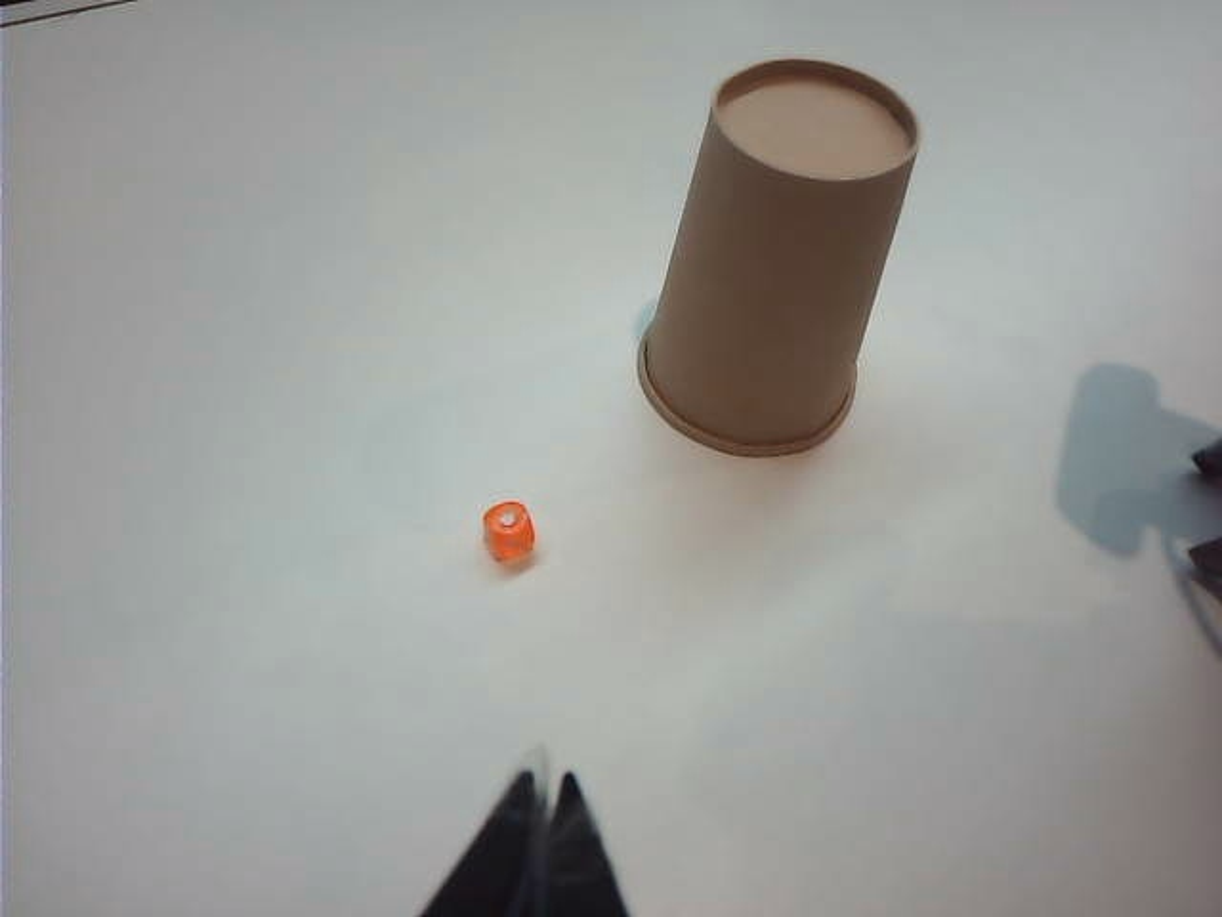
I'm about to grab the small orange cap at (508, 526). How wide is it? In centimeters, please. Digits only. 1.2
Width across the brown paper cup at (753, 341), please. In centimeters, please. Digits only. 5.6
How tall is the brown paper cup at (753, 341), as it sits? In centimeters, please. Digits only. 9.2
